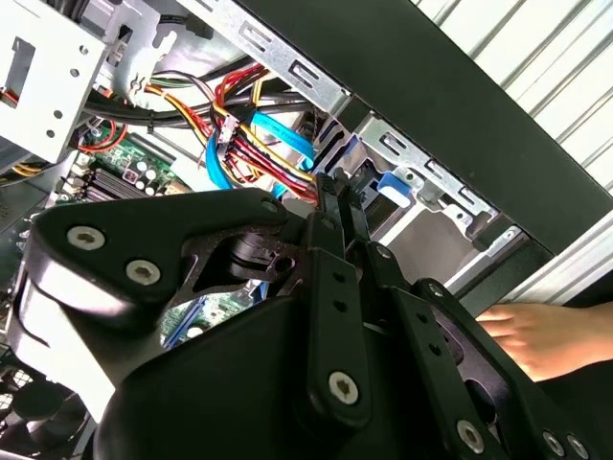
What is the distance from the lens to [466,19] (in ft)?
0.947

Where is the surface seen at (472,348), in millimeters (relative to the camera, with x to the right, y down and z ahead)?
(47, 34, 105)

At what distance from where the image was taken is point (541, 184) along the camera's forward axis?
16.8 centimetres

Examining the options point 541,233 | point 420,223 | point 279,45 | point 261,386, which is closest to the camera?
point 261,386

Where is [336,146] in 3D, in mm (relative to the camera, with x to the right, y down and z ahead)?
(19, -51, 234)

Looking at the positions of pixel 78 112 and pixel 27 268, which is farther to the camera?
pixel 78 112

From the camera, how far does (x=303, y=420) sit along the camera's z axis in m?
0.062

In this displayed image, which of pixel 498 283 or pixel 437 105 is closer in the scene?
pixel 437 105

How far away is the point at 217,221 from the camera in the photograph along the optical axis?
9.6 cm

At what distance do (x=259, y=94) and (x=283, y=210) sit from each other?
14.5cm

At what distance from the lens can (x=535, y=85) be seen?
31.5cm

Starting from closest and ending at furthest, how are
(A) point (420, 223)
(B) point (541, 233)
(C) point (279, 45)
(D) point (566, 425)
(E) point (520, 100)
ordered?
(D) point (566, 425)
(C) point (279, 45)
(B) point (541, 233)
(A) point (420, 223)
(E) point (520, 100)

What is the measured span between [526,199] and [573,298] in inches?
13.79

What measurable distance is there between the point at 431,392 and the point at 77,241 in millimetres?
72

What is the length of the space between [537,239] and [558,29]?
0.695ft

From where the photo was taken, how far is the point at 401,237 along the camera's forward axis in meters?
0.307

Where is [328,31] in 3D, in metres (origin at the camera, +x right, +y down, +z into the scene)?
(0.008, -0.071, 0.136)

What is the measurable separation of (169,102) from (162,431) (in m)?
0.237

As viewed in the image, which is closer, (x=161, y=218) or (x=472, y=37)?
(x=161, y=218)

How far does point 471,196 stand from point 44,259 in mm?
167

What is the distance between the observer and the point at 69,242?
0.222 ft

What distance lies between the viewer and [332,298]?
8.5 cm

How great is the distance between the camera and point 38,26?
0.140m
